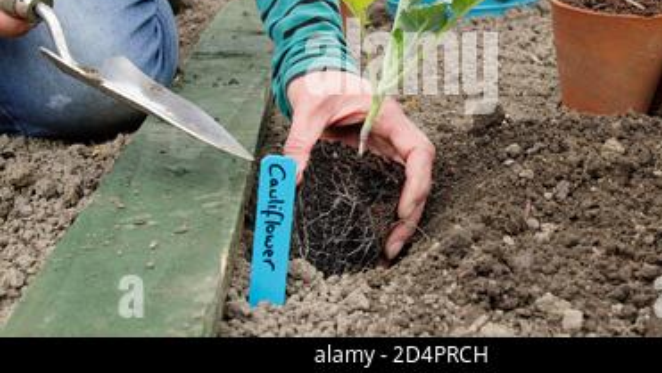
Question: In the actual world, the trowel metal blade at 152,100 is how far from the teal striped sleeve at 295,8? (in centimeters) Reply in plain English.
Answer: The distance separating the trowel metal blade at 152,100 and the teal striped sleeve at 295,8 is roughly 14.2 cm.

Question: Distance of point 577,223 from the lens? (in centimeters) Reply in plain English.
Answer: The distance between the camera and point 577,223 comes out to 115.1 cm.

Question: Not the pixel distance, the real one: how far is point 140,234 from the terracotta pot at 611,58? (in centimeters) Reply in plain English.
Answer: Taking depth into account, point 140,234 and the terracotta pot at 611,58 are 48.9 cm apart.

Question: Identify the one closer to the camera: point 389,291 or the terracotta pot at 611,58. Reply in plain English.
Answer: In the depth comparison of point 389,291 and the terracotta pot at 611,58, the closer one is point 389,291.

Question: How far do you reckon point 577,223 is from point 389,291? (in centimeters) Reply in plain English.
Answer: The 3D distance between point 577,223 and point 389,291 comes to 15.7 cm.

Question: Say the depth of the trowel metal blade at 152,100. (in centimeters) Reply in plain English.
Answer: The trowel metal blade at 152,100 has a depth from the camera of 122.0 cm.

